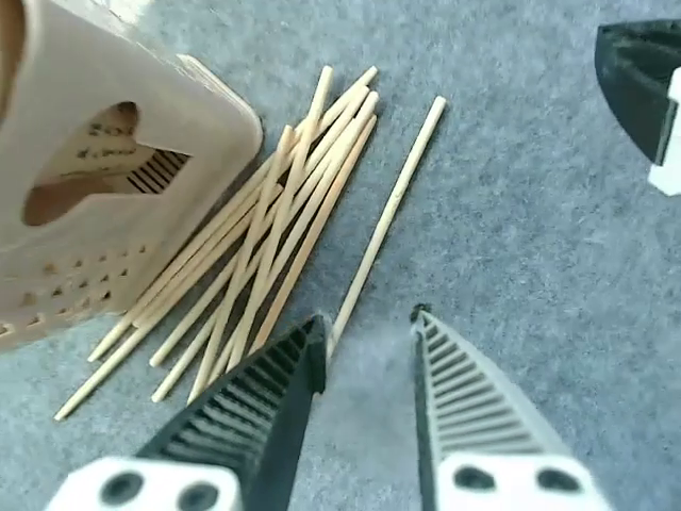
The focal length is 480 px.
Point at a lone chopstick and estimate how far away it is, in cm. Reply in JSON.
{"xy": [391, 213], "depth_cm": 24.2}
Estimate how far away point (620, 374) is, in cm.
23.7
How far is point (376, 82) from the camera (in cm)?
24.3
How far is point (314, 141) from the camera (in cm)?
24.7
